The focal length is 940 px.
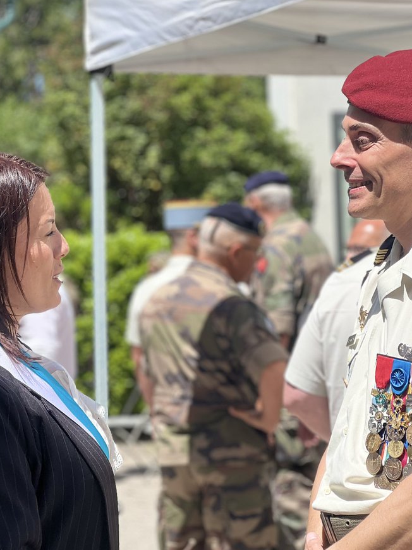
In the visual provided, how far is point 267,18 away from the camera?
3.48m

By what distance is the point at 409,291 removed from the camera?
1817 mm

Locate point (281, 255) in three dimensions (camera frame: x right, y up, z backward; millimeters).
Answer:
(433, 114, -5414)

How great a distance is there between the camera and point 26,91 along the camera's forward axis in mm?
27253

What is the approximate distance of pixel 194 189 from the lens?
576 inches

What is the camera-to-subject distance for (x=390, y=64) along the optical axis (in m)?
1.83

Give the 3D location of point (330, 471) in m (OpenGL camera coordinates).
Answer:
(0.25, -0.40, -1.89)

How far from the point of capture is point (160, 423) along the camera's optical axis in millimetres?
3852

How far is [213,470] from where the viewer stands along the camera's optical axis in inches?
145

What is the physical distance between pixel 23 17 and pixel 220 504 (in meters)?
25.4

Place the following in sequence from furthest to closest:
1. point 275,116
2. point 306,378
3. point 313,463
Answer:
1. point 275,116
2. point 313,463
3. point 306,378

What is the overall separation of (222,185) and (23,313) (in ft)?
41.6

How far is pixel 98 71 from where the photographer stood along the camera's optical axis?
11.6 ft

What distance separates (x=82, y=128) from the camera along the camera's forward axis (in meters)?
14.7

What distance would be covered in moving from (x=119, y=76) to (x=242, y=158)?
2.23 m

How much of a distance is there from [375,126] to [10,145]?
20252 mm

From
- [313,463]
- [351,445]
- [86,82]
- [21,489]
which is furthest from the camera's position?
[86,82]

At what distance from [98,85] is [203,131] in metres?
11.2

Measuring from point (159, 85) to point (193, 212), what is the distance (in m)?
9.92

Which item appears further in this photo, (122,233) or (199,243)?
(122,233)

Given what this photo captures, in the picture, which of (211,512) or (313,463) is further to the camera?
(313,463)

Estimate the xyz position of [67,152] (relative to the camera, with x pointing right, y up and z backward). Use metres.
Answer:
(-2.18, 1.93, -14.94)

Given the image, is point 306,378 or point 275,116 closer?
point 306,378
